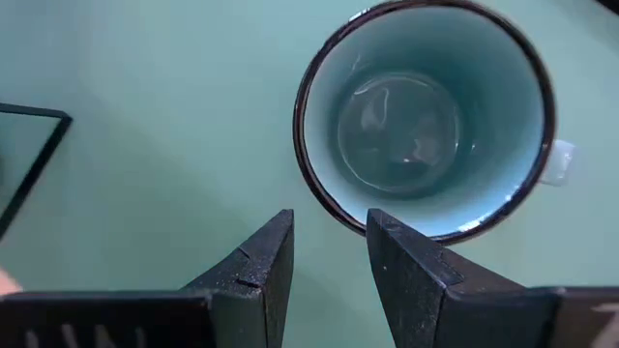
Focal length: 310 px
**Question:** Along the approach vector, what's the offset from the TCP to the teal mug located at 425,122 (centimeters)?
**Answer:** 11.4 cm

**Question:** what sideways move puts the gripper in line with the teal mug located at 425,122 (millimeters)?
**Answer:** Right 69 mm

